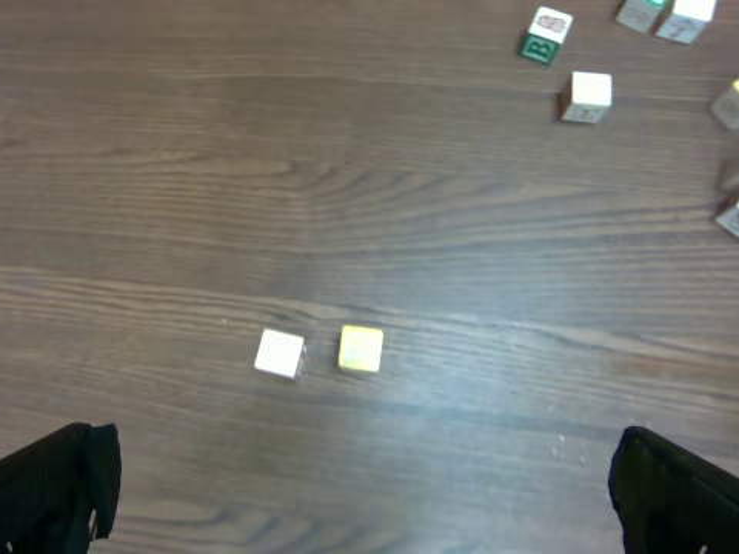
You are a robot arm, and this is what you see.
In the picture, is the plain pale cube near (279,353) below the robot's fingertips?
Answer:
no
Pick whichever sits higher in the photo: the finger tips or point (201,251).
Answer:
point (201,251)
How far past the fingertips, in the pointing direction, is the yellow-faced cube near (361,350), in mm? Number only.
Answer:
232
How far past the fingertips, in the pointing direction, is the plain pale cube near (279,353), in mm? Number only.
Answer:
233
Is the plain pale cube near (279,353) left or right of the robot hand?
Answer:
left
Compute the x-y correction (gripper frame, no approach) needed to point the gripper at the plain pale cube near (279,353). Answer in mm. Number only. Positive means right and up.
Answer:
(-48, -137)
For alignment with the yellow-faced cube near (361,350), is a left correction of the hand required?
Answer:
no
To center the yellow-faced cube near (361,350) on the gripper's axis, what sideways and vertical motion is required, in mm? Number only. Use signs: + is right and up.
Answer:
(11, -134)
